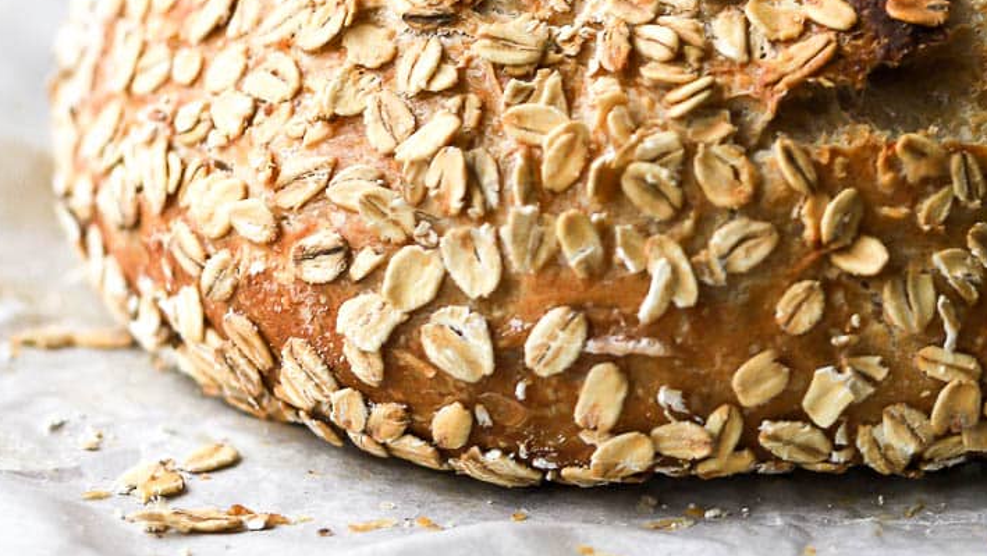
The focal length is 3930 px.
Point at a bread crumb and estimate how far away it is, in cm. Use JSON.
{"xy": [206, 519], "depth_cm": 56.1}
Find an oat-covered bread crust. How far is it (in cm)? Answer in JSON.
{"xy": [787, 49], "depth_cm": 56.0}
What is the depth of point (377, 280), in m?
0.564
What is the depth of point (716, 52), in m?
0.561
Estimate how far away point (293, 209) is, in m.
0.569
